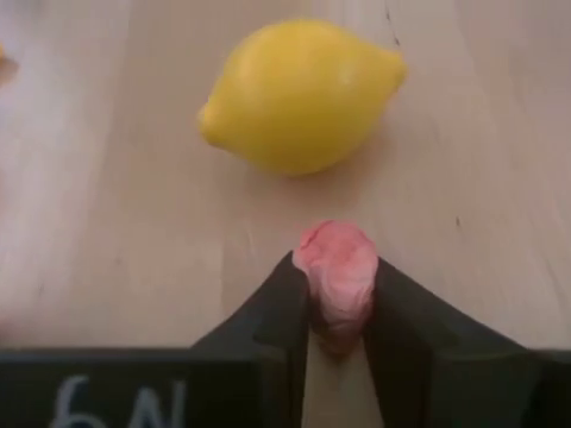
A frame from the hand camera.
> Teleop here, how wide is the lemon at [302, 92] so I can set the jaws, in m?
about 0.046 m
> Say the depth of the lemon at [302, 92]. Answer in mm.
about 100 mm
